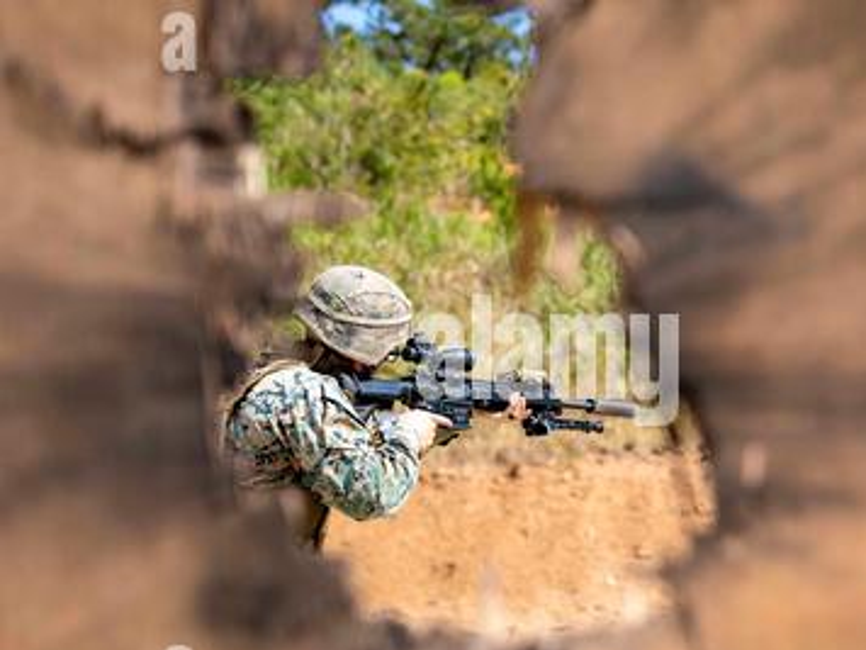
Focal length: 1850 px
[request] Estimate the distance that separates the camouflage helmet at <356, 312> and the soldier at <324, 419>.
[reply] Around 0.34 m
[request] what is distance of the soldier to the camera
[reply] Around 4.57 m
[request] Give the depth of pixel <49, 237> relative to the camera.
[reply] Around 3.43 m
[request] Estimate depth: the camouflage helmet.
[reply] Around 4.77 m
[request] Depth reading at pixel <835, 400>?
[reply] Around 3.58 m
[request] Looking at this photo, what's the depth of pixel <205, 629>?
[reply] Around 3.52 m
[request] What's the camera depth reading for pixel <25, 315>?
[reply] Around 3.43 m
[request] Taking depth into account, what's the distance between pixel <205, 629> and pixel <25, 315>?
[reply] Around 0.68 m
